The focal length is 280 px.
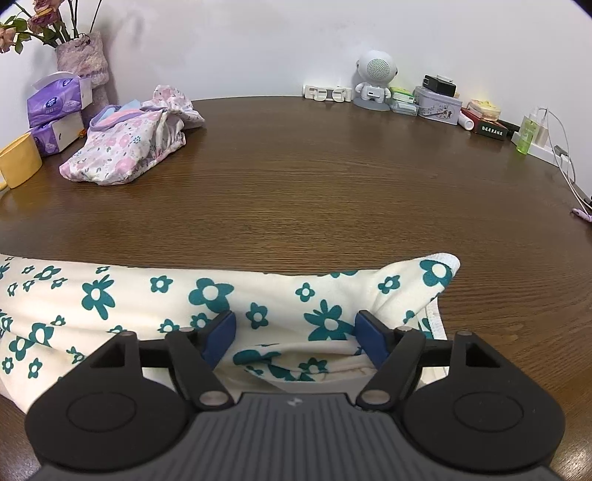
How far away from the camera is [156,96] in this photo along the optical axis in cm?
41.6

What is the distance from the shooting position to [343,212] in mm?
252

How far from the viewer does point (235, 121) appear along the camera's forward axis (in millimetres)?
420

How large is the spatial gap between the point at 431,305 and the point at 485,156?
40.5 cm

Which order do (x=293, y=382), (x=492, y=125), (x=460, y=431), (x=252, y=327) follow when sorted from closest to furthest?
(x=460, y=431)
(x=293, y=382)
(x=252, y=327)
(x=492, y=125)

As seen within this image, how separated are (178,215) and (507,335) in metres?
0.302

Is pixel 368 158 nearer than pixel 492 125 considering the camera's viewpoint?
Yes

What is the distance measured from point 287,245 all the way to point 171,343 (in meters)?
0.147

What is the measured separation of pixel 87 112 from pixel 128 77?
0.462 feet

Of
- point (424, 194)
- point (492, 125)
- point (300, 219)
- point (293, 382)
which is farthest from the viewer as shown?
point (492, 125)

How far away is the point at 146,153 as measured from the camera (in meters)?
0.286

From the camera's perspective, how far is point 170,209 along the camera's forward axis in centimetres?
24.9

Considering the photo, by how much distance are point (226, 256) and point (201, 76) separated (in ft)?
1.769

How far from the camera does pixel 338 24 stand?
43.9cm

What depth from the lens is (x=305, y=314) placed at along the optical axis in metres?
0.154

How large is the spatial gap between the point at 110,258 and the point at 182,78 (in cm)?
52.9

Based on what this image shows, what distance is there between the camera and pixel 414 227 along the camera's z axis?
242 mm

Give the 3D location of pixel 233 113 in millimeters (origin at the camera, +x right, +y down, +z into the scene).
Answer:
(-115, -251, 452)

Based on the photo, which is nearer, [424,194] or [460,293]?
[460,293]

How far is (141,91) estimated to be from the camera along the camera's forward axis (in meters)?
0.525

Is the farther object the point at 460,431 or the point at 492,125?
the point at 492,125

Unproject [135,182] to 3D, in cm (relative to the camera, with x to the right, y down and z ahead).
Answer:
(-19.2, -8.2, 28.5)

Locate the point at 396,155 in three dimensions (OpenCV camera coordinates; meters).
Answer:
(0.140, -0.134, 0.352)
